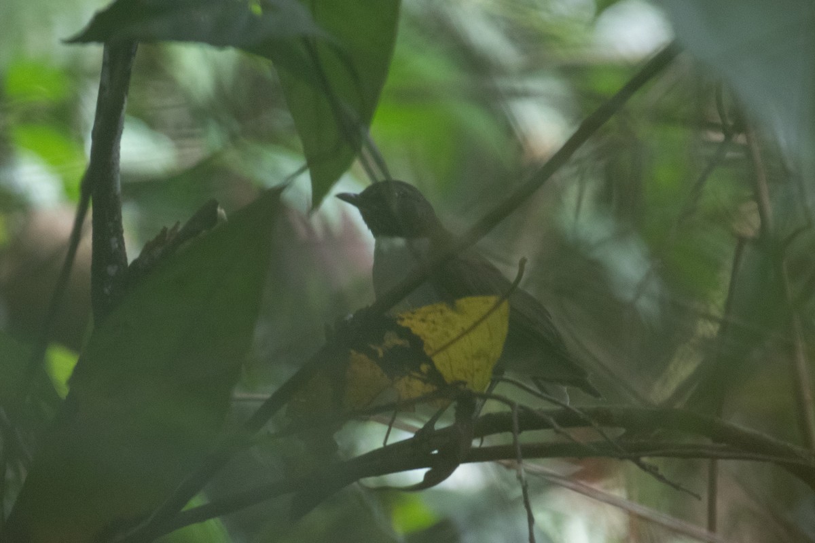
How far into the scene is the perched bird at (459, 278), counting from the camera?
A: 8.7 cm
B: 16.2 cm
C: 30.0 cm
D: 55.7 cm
D

